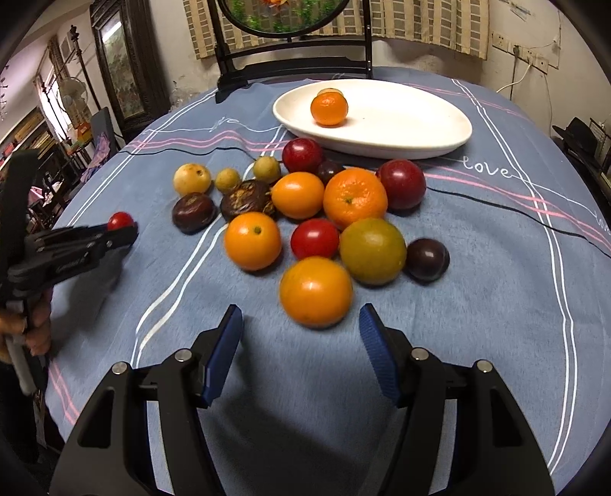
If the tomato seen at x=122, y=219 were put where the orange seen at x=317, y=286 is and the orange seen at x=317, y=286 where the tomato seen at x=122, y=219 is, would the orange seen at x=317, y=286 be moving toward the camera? No.
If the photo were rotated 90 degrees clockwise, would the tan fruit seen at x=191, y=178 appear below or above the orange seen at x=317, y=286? Above.
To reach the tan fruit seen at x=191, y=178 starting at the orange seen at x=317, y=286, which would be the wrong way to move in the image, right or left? Right.
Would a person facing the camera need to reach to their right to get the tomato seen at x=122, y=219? Yes.
